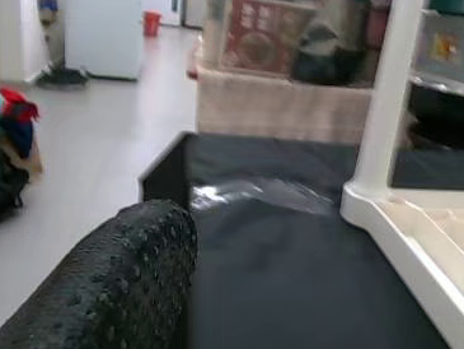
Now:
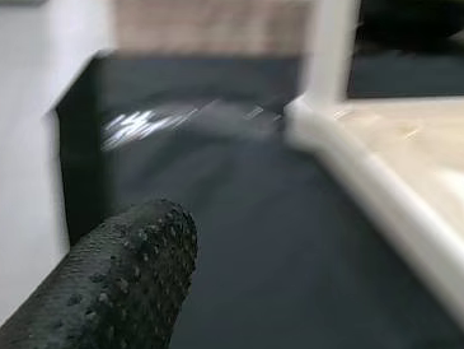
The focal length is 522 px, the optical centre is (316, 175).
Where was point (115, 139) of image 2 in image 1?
[194, 206]
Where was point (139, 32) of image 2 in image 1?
[218, 115]
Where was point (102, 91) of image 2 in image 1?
[187, 164]
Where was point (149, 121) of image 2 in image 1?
[224, 193]
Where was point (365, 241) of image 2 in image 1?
[397, 309]
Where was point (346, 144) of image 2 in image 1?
[388, 225]
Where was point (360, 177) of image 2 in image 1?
[398, 254]
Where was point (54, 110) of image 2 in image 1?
[142, 177]
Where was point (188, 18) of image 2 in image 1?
[262, 105]
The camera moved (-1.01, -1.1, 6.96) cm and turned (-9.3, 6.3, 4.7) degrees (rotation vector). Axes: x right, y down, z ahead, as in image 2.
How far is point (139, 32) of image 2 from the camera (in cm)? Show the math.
Same point in image 1: (218, 115)
Lens distortion: small
Without the rotation = (218, 115) rotated by (9.3, -6.3, -4.7) degrees = (144, 35)
Parallax in x = 144 − 139 = 5 px, too small to triangulate
Depth by eye ≈ 100.4 cm
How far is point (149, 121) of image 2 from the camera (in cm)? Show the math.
Same point in image 1: (224, 193)
Lens distortion: small
Without the rotation = (224, 193) rotated by (9.3, -6.3, -4.7) degrees = (161, 117)
Parallax in x = 161 − 149 = 12 px
Pixels from centre = 161 − 316 = -155 px
Depth = (focal length × move right − pixels from centre × move ahead) / parallax = (522 × (-1.01) − (-155) × 6.96) / 12 = (-527.22 − (-1078.8)) / 12 = 551.58 / 12 = 46.0 cm
